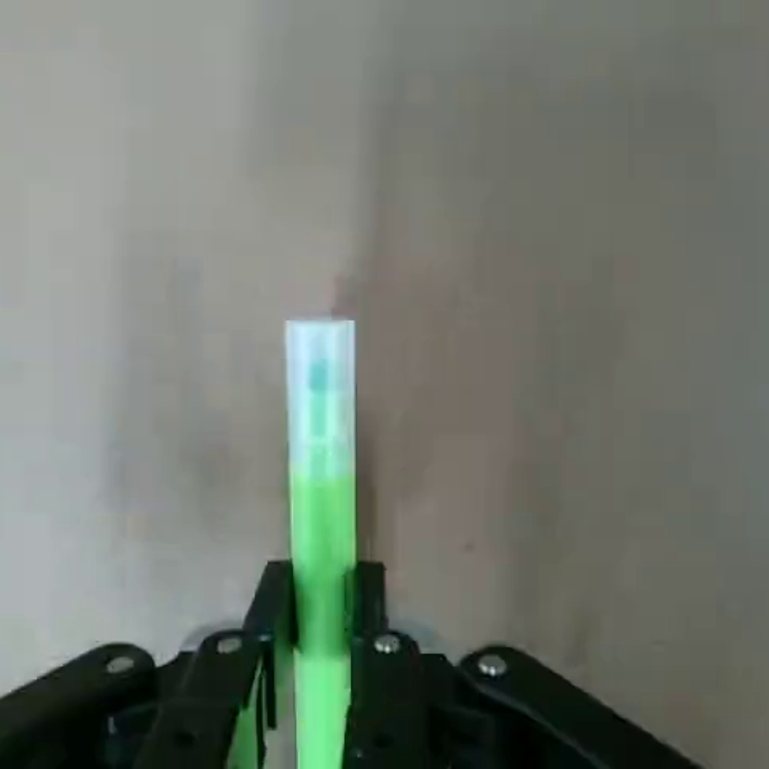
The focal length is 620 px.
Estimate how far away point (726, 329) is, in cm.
18.9
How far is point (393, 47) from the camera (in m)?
0.17
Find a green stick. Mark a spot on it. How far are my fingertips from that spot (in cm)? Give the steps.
Where the fingertips would meet: pixel (327, 595), depth ≈ 15.6 cm
Green stick: pixel (321, 483), depth ≈ 14.7 cm
Ahead = object depth - fingertip depth = 14.7 - 15.6 = -0.9 cm
Right of the fingertips ≈ -0.1 cm
Down from the fingertips ≈ -2.9 cm
Straight-line distance = √(ahead² + right² + down²) = √((-0.9)² + (-0.1)² + (-2.9)²) = 3.0 cm
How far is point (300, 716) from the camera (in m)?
0.16
